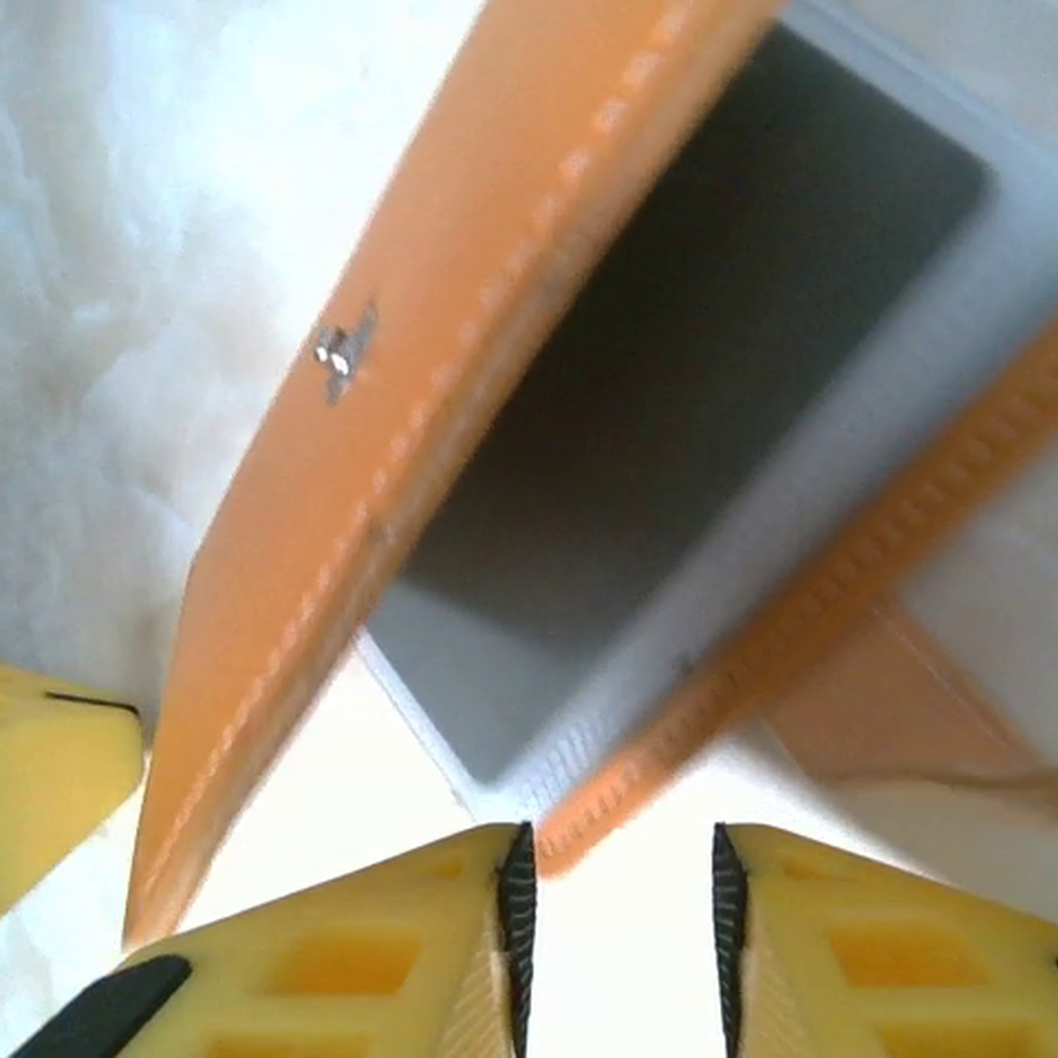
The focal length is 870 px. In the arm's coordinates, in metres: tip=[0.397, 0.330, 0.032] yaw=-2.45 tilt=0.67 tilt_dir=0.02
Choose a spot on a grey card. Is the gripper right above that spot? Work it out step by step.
Grey card: at (728, 375)
Where the gripper would land: (708, 807)
Offset right in the picture ≈ 0.004 m
Offset up in the picture ≈ 0.054 m
Picture right, in the arm's axes = (cos(yaw), sin(yaw)) = (cos(-2.45), sin(-2.45)) = (-0.770, -0.638)
Picture up, in the arm's axes = (-sin(yaw), cos(yaw)) = (0.638, -0.770)
Move = offset right × picture right + offset up × picture up = 0.004 × (-0.770, -0.638) + 0.054 × (0.638, -0.770) = (0.031, -0.044) m
Target = tip + move = (0.397, 0.330) + (0.031, -0.044) = (0.428, 0.286) m
Distance to move = √(0.031² + (-0.044)²) = 0.054 m
Lined up (within 0.02 m)? 0.054 ≥ 0.02, so no
